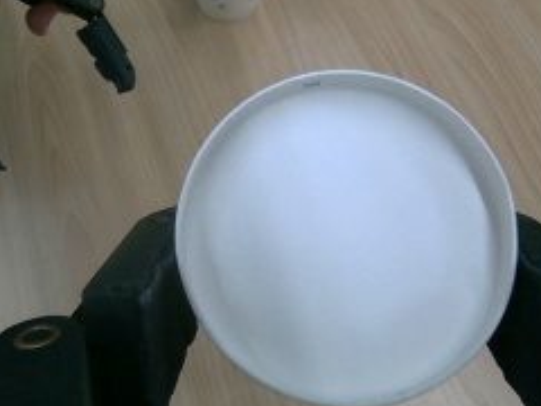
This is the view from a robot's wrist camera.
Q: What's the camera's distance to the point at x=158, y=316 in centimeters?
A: That's 7.2 cm.
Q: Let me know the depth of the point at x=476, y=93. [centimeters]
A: The point at x=476, y=93 sits about 39.3 cm away.
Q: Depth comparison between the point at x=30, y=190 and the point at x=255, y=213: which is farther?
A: The point at x=30, y=190 is further away.
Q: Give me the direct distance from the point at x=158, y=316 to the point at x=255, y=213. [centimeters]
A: Estimated: 2.1 cm.
